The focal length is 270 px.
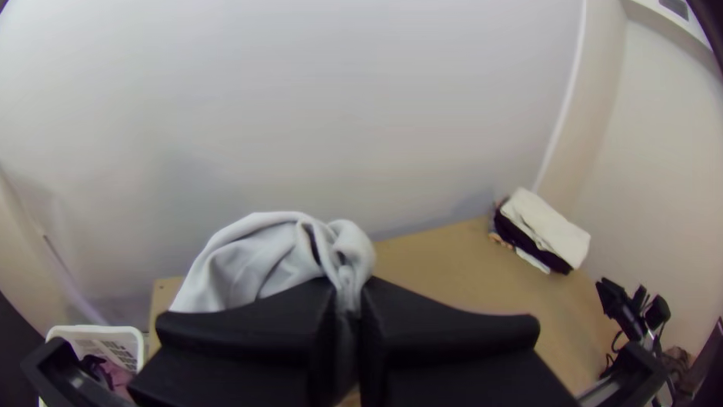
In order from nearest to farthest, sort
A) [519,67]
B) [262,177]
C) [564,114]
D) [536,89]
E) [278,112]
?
[278,112], [262,177], [519,67], [536,89], [564,114]

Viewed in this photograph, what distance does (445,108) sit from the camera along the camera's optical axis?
630mm

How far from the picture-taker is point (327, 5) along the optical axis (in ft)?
1.258

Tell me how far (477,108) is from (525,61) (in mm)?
266

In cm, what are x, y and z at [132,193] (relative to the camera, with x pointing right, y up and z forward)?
(-49.2, 2.5, 41.5)

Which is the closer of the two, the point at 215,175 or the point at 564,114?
the point at 215,175

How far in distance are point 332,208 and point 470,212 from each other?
56.2 cm

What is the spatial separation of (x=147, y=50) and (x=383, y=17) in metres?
0.447

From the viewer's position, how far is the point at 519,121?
0.780 m

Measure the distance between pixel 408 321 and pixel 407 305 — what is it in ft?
0.041

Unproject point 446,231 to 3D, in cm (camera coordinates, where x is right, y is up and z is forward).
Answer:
(25.2, -8.1, 75.4)

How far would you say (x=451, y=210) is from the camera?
895mm

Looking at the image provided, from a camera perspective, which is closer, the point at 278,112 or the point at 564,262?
the point at 278,112

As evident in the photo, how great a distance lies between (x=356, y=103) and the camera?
537 millimetres

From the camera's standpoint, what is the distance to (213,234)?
57.5cm

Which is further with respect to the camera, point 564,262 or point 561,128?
point 561,128

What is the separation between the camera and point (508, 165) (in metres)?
0.895

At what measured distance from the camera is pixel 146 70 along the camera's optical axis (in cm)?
30.3

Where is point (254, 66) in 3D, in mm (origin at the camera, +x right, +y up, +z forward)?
(-189, 249, 406)

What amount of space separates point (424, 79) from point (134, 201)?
2.347 ft

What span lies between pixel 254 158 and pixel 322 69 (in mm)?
231

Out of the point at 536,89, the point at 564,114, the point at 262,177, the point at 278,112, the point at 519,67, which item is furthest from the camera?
the point at 564,114

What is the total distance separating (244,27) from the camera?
1.150ft
